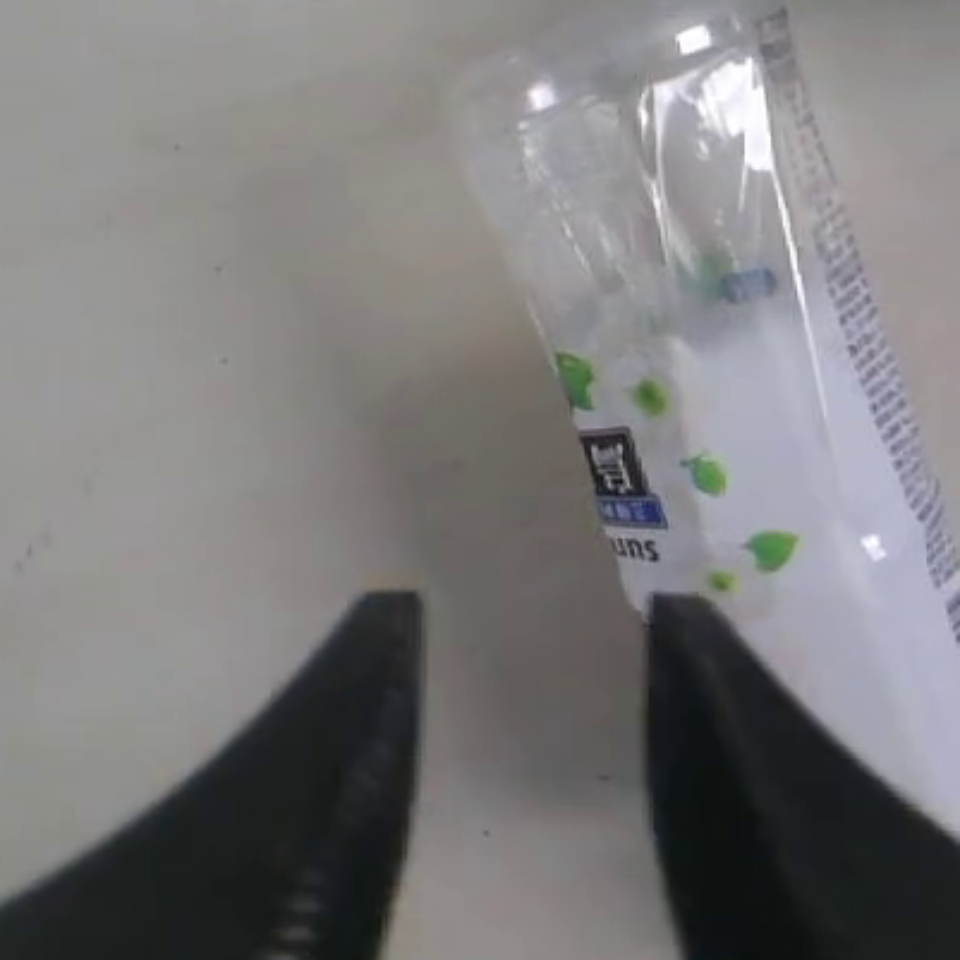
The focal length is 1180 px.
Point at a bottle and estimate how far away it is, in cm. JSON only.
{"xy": [642, 154], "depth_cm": 20.7}
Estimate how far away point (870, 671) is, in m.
0.211
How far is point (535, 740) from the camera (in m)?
0.282
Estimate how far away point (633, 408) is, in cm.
20.6
